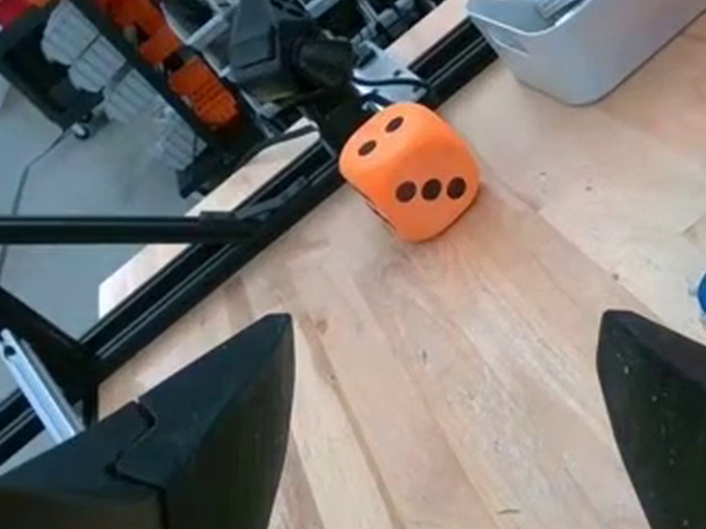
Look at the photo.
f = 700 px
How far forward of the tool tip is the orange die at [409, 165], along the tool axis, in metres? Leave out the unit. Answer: 0.398
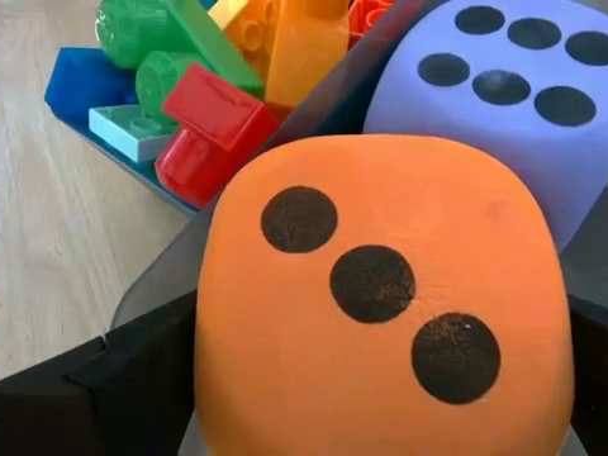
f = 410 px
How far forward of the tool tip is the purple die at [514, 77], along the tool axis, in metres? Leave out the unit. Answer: 0.043
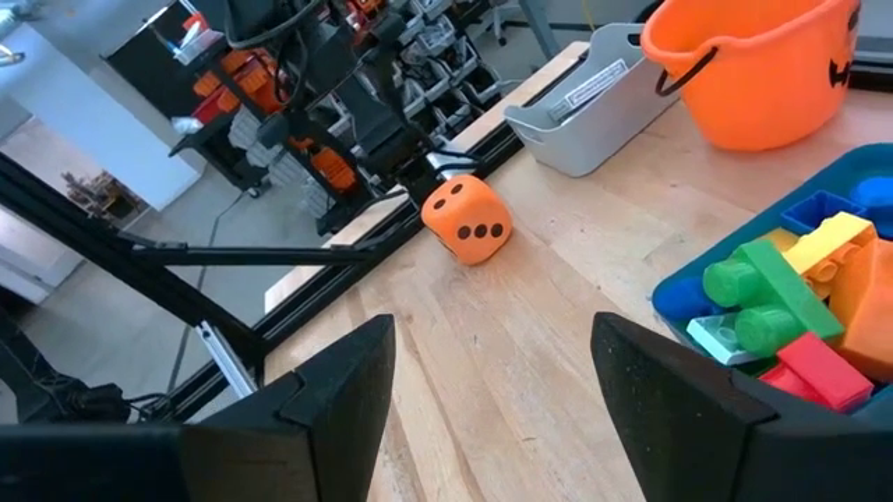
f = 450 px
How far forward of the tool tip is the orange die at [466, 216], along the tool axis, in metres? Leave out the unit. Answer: 0.399
